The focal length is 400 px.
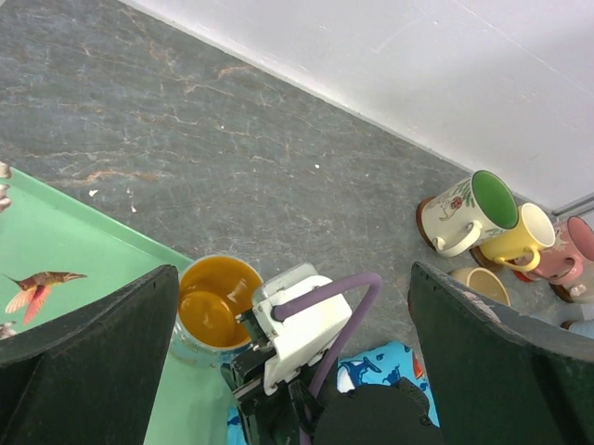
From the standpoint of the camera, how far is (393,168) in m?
0.72

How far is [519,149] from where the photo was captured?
80.2cm

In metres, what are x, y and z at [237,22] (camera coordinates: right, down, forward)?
(-0.095, -0.316, 0.632)

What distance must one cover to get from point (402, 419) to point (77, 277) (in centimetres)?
35.4

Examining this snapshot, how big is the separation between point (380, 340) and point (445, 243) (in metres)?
0.20

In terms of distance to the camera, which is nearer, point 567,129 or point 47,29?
point 47,29

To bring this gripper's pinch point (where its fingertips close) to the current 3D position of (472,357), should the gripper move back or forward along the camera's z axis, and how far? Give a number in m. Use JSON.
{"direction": "back", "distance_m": 0.054}

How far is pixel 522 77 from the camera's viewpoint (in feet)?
2.19

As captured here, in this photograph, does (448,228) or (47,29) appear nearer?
(47,29)

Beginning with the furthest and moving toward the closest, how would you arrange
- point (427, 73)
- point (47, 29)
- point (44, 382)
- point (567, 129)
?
point (567, 129)
point (427, 73)
point (47, 29)
point (44, 382)

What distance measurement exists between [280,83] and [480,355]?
64.6 centimetres

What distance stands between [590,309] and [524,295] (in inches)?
8.41

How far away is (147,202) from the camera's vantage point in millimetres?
480

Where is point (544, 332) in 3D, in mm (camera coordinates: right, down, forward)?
(52, 23, 83)

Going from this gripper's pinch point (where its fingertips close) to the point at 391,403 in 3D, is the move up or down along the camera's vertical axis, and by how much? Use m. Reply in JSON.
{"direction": "down", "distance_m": 0.067}

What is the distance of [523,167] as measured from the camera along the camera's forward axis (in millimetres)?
846

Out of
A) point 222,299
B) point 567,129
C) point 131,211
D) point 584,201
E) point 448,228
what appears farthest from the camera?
point 584,201

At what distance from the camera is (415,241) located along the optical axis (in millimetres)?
665

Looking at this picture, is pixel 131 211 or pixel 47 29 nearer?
pixel 131 211

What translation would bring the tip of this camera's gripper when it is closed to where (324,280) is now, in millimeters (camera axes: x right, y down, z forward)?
(19, 17, 98)

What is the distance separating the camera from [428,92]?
2.322ft

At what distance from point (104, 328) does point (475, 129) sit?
808 mm

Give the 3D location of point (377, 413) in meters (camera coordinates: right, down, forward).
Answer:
(0.038, 0.090, 0.188)

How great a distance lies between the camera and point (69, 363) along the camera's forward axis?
0.253ft

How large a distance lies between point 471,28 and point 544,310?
52.7 cm

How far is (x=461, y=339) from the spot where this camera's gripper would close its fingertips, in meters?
0.07

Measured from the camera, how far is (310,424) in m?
0.25
